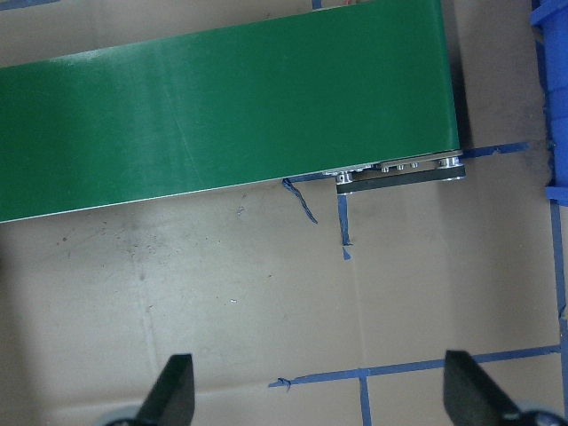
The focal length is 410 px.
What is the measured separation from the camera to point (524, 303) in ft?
1.561

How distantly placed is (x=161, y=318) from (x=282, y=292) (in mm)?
147

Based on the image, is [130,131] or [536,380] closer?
[130,131]

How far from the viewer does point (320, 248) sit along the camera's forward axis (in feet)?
1.570

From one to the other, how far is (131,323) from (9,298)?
15.2 centimetres

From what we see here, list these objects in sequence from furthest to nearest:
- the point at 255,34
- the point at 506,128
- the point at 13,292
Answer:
the point at 13,292
the point at 506,128
the point at 255,34

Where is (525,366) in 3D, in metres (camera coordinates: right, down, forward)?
(0.282, 0.180, 0.482)

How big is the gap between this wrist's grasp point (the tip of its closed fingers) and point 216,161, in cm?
27.4

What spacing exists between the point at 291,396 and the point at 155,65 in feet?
1.302

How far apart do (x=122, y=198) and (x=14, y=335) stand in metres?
0.255

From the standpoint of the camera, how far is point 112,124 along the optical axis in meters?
0.401

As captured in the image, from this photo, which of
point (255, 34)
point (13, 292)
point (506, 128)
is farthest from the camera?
point (13, 292)

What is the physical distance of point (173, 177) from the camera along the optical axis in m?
0.403

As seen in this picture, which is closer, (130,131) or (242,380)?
(130,131)

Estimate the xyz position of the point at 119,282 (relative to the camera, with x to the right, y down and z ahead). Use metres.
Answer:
(-0.197, 0.083, 0.489)

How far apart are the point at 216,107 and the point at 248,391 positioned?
13.06 inches

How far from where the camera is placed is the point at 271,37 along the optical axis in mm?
390

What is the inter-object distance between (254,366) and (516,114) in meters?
0.416

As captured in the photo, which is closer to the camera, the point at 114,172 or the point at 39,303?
the point at 114,172

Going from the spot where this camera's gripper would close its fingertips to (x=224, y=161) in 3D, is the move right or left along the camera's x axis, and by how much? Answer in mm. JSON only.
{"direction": "left", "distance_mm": 72}

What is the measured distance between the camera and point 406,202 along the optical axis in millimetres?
471

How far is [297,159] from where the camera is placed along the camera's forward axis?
39.8 centimetres

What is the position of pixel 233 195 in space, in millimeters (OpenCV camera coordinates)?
(-60, -20, 477)

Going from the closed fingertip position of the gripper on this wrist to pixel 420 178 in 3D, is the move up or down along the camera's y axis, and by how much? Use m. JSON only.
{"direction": "up", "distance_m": 0.091}

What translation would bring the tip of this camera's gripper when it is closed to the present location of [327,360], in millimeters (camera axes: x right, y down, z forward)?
(38, 117, 329)

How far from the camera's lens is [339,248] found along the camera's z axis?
18.81 inches

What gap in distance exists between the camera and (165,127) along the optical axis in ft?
1.311
